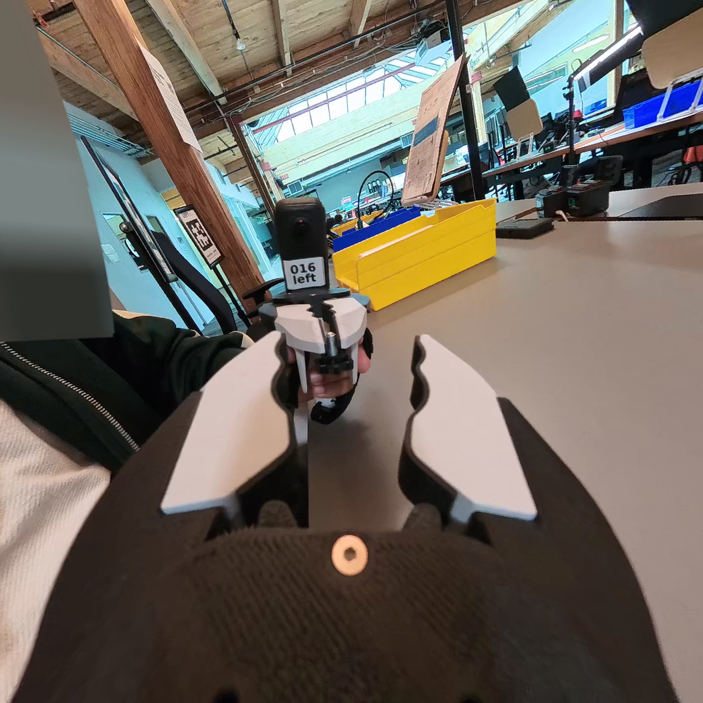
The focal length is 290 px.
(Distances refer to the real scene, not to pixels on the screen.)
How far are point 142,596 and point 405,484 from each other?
0.057 m

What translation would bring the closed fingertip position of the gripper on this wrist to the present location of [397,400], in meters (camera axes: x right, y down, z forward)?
(0.047, 0.057, 0.157)

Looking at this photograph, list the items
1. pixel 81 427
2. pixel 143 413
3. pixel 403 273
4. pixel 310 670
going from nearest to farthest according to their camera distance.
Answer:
pixel 310 670 < pixel 81 427 < pixel 143 413 < pixel 403 273

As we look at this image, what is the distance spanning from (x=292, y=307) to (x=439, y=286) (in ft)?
1.263

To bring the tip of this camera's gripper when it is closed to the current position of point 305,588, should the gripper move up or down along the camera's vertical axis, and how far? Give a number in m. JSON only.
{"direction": "down", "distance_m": 0.044}

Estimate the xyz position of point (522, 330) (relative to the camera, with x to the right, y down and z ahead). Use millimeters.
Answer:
(190, -23, 328)

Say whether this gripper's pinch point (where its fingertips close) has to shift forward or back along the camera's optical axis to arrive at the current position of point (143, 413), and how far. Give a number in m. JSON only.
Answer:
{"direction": "forward", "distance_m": 0.158}

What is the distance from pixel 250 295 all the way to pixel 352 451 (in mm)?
1412

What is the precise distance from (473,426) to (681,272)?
0.408m

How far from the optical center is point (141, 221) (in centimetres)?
80.2

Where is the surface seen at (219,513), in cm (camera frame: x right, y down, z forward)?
(-2.7, 3.4, 6.1)

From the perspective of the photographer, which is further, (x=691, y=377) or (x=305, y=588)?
(x=691, y=377)

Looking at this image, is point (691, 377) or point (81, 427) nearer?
point (691, 377)

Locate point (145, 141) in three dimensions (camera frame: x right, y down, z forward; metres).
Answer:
(-3.368, -3.446, 4.832)

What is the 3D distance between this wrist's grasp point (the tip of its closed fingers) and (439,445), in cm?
8.0

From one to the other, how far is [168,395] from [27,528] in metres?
0.188

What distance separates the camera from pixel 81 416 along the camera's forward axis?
23.7 cm

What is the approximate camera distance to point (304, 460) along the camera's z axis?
292 mm

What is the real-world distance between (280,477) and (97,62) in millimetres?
5795

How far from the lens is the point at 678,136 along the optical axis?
1427mm

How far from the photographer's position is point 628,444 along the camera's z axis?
0.596 ft

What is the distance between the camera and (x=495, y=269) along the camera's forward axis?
518 millimetres

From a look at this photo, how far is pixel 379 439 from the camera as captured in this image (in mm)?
262

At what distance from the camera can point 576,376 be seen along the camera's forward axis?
0.245 m

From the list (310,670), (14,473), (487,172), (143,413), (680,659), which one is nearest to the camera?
(310,670)

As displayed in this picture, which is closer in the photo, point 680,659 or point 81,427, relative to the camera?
point 680,659

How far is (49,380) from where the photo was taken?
22.8cm
